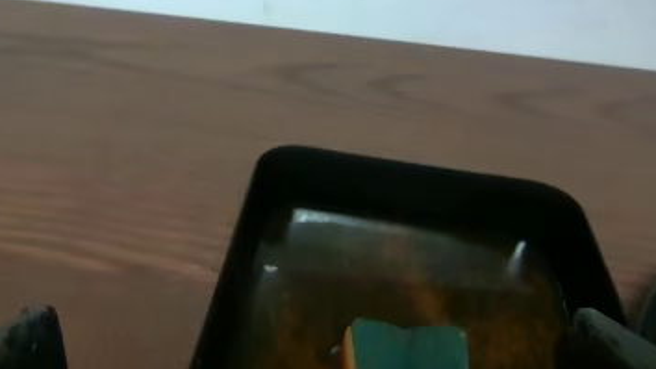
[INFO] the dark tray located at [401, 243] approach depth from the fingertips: 21.9cm
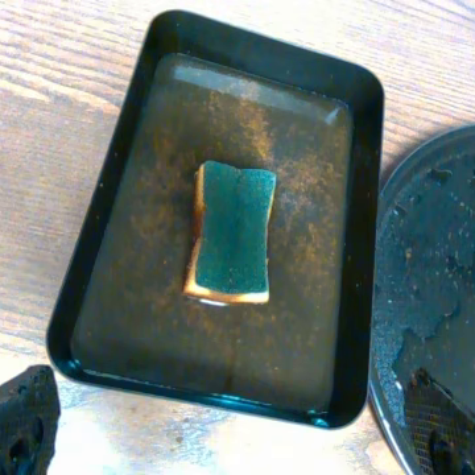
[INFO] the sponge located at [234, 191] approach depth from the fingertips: 20.1cm
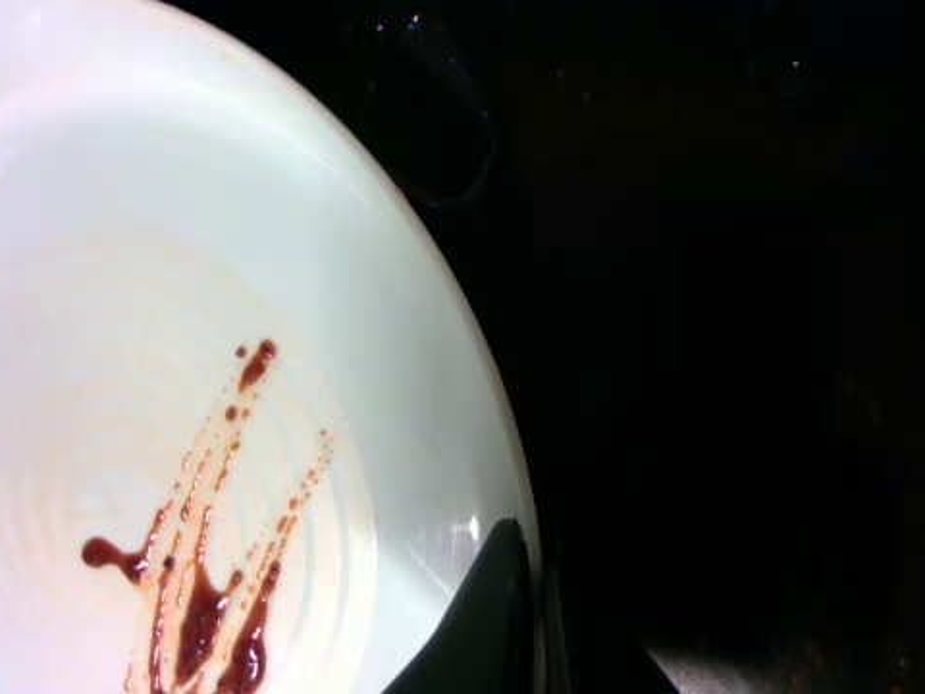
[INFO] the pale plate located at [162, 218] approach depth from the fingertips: 3.6cm
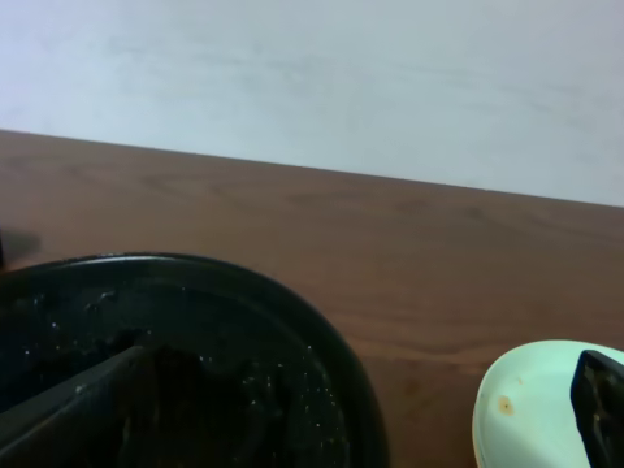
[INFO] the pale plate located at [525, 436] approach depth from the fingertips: 11.6cm
